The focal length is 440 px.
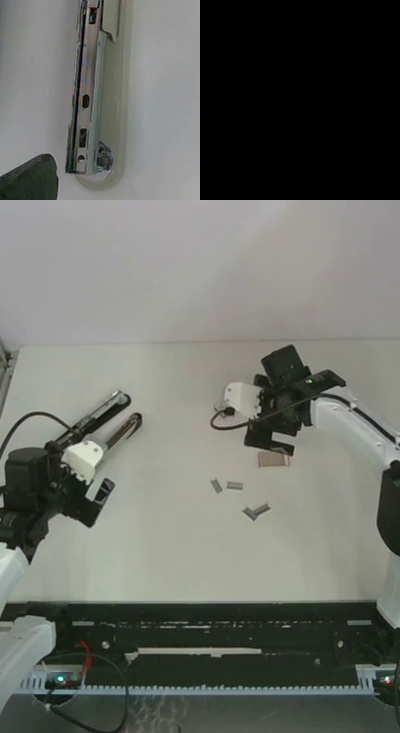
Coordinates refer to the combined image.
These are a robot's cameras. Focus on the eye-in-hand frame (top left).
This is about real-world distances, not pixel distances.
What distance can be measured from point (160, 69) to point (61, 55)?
0.08m

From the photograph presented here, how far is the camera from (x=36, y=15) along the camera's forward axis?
1.113 feet

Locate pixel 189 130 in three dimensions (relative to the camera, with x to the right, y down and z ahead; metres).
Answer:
(0.059, 0.020, 0.282)

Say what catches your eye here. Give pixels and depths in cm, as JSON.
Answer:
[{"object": "stapler", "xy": [90, 70], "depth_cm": 28.6}]

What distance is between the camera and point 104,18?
0.29 m

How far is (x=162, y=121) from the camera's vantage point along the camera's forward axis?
29.1 centimetres

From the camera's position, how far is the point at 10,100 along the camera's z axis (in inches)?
13.60

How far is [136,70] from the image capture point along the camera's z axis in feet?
0.99

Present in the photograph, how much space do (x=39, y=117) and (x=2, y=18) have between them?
83 millimetres

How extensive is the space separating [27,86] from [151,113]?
9.9 cm

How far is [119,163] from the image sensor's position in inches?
11.92

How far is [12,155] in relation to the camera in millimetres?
342

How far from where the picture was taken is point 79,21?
29.4 centimetres

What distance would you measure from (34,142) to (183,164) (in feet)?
0.38

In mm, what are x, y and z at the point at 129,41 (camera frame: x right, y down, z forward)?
(21, -40, 305)
